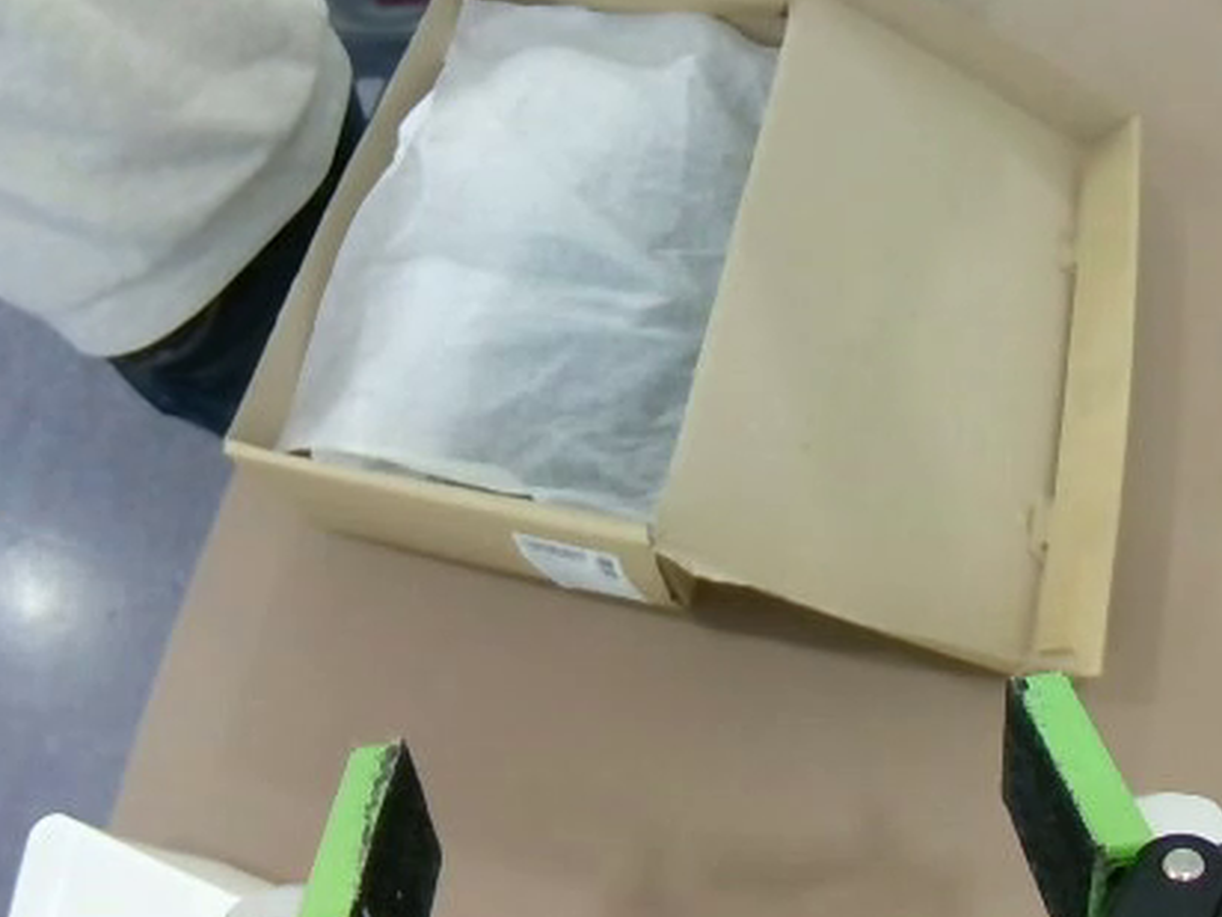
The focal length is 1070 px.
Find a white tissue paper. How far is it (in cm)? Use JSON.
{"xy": [520, 295], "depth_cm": 53.1}
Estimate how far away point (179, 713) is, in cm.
54.8
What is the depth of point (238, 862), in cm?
51.6
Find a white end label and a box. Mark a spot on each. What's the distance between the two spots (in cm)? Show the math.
White end label: at (553, 559), depth ≈ 49.5 cm
Box: at (903, 443), depth ≈ 51.3 cm
Gap in the image plane ≈ 17.5 cm
Depth gap = 51.3 − 49.5 = 1.8 cm
Straight-line distance = √(gap in the image plane² + depth gap²) = √(17.5² + 1.8²) = 17.6 cm
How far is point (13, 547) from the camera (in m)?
1.635
